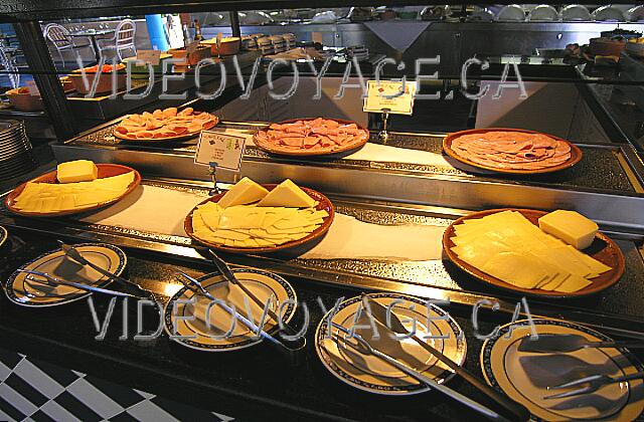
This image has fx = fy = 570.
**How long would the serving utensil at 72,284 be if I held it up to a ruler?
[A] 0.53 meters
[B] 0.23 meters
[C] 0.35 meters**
B

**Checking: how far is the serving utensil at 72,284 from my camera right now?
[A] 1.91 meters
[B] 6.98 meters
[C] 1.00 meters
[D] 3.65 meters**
C

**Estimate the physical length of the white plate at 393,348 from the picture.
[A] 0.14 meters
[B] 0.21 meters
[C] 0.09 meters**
B

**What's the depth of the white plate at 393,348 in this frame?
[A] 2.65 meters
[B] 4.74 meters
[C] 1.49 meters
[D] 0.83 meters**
D

